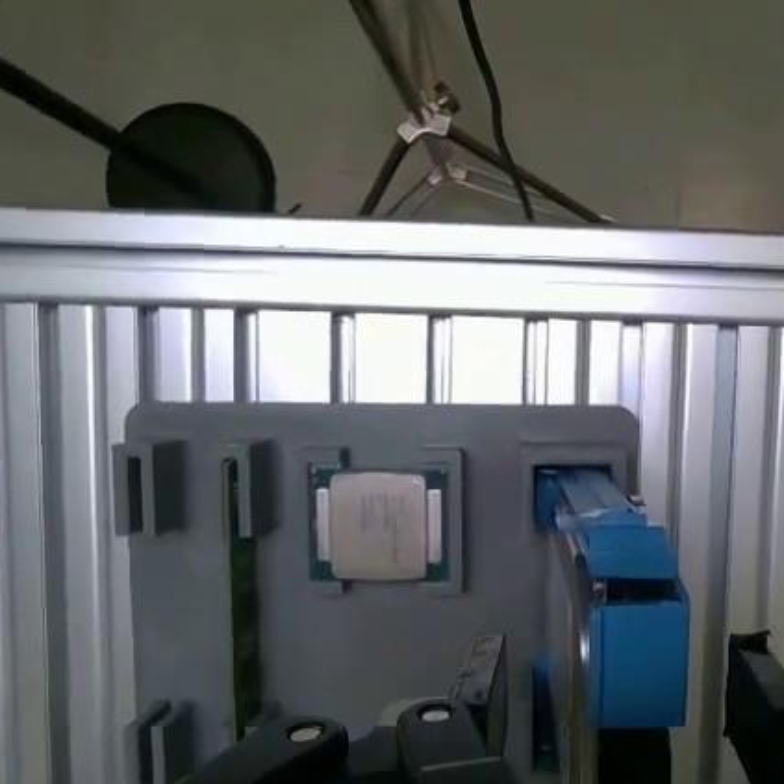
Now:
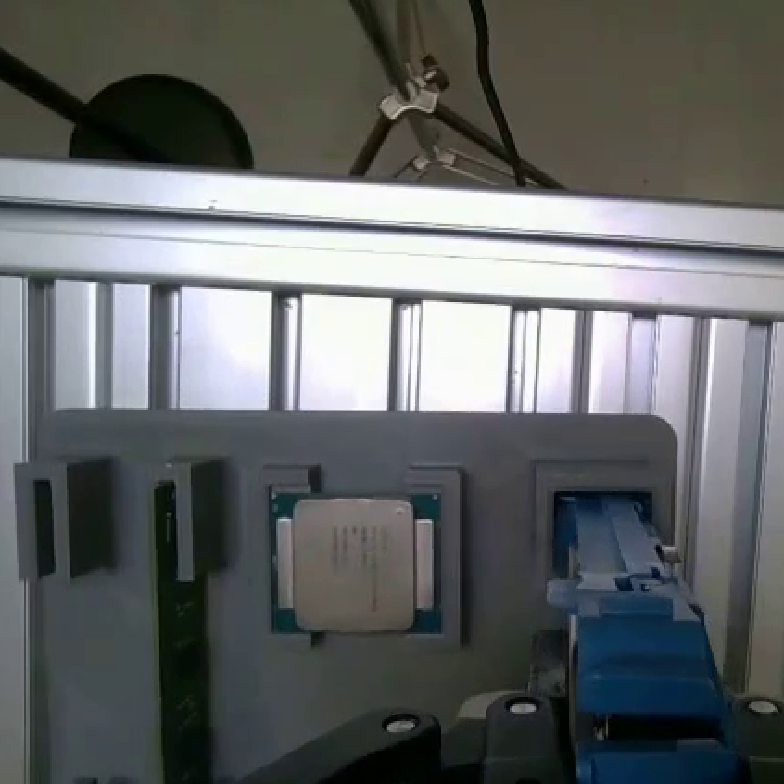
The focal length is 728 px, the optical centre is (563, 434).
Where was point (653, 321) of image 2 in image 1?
[640, 328]
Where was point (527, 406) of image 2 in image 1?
[538, 399]
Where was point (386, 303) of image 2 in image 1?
[422, 318]
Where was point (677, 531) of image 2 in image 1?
[663, 501]
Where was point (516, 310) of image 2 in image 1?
[528, 321]
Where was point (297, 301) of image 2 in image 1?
[349, 318]
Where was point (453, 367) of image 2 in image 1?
[478, 368]
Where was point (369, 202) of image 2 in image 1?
[406, 237]
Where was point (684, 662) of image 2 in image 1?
[643, 560]
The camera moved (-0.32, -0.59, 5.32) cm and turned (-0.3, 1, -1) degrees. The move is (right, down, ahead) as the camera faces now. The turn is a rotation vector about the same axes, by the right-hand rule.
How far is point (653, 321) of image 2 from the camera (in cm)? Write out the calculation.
Match in image 1: (640, 328)
Lens distortion: small
Without the rotation = (640, 328) rotated by (0.3, -1, 1) degrees = (629, 326)
Disparity in x = 629 - 653 = -24 px
Pixels from centre = 629 - 563 = 66 px
Depth = (focal length * move right - pixels from centre * move ahead) / disparity = (728 * (-0.32) - 66 * 5.32) / (-24) = (-232.96 - 351.12) / (-24) = -584.08 / (-24) = 24.3 cm
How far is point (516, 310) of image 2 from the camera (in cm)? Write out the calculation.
Match in image 1: (528, 321)
Lens distortion: small
Without the rotation = (528, 321) rotated by (0.3, -1, 1) degrees = (517, 316)
Disparity in y = 316 - 310 = 6 px, too small to triangulate
Depth by eye ≈ 24.5 cm
